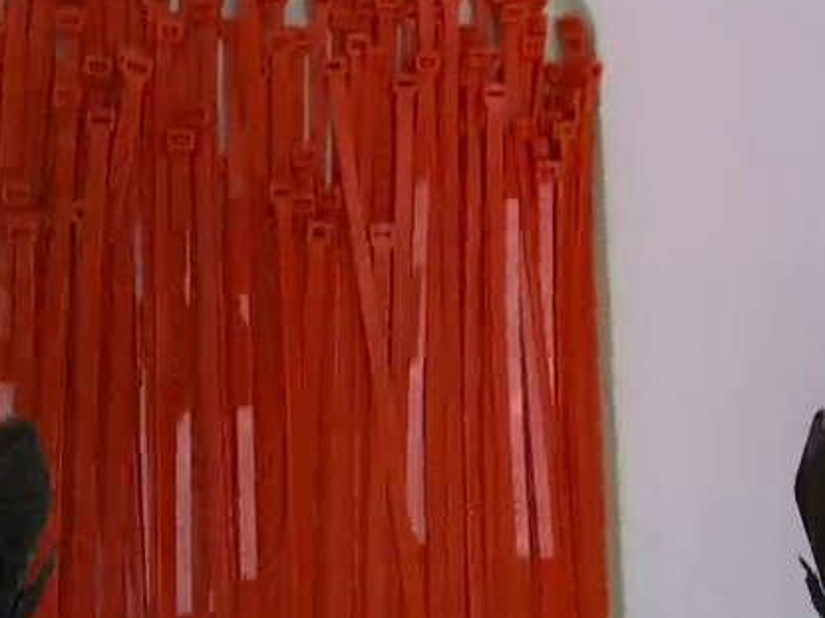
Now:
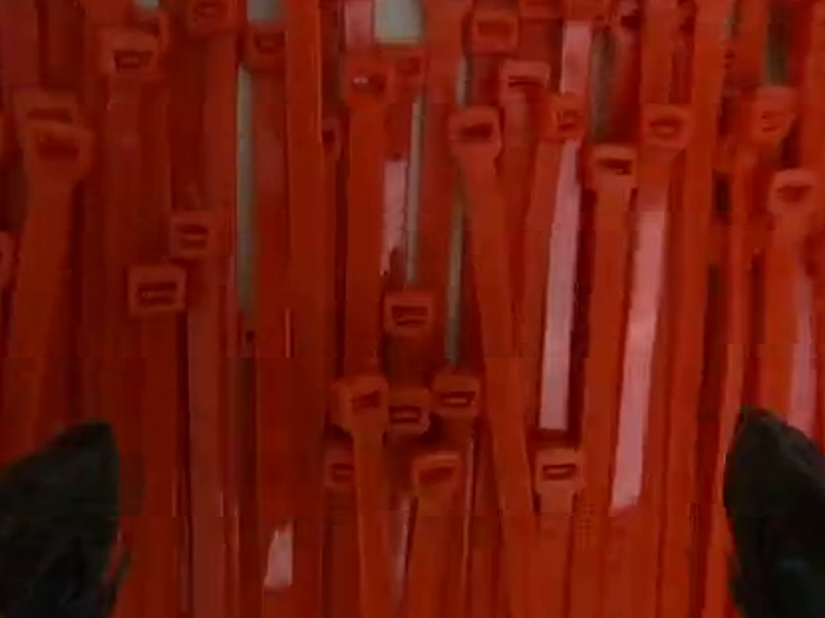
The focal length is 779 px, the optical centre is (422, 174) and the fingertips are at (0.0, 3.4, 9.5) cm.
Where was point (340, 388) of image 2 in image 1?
[269, 186]
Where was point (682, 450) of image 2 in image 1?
[450, 229]
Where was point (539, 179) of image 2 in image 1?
[367, 90]
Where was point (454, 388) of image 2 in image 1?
[327, 193]
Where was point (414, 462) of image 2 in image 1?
[308, 227]
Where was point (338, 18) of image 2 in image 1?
[266, 14]
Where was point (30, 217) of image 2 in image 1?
[123, 100]
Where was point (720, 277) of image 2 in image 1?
[464, 140]
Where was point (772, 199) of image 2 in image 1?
[486, 99]
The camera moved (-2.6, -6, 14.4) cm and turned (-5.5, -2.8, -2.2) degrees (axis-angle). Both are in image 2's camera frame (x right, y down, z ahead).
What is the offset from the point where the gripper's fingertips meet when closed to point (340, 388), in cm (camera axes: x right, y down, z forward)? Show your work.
Same point in image 1: (269, 186)
Lens distortion: small
Corrected for the turn = (269, 186) rotated by (5.5, 2.8, 2.2) degrees = (309, 106)
Disparity in y = 106 - 388 = -282 px
Pixels from centre = 106 - 174 = -68 px
Depth = (focal length × move down - pixels from centre × move ahead) / disparity = (779 × (-6) - (-68) × 14.4) / (-282) = (-4674 - (-979.2)) / (-282) = -3694.8 / (-282) = 13.1 cm
Right of the camera = (x - centre x) × depth / focal length = (340 - 422) × 13.1 / 779 = -1.4 cm
Down from the camera = (y - centre y) × depth / focal length = (388 - 174) × 13.1 / 779 = 3.6 cm
From the fingertips = (right, down, depth) - fingertips = (-1.4, 3.6, 13.1) - (0.0, 3.4, 9.5) = (-1.4, 0.2, 3.6) cm
Between the fingers? no
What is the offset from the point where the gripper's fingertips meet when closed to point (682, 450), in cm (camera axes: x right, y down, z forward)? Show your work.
Same point in image 1: (450, 229)
Lens distortion: small
Corrected for the turn = (450, 229) rotated by (5.5, 2.8, 2.2) degrees = (487, 156)
Disparity in y = 156 - 450 = -294 px
Pixels from centre = 156 - 174 = -18 px
Depth = (focal length × move down - pixels from centre × move ahead) / disparity = (779 × (-6) - (-18) × 14.4) / (-294) = (-4674 - (-259.2)) / (-294) = -4414.8 / (-294) = 15.0 cm
Right of the camera = (x - centre x) × depth / focal length = (682 - 422) × 15.0 / 779 = 5.0 cm
Down from the camera = (y - centre y) × depth / focal length = (450 - 174) × 15.0 / 779 = 5.3 cm
From the fingertips = (right, down, depth) - fingertips = (5.0, 5.3, 15.0) - (0.0, 3.4, 9.5) = (5.0, 1.9, 5.5) cm
Between the fingers? no
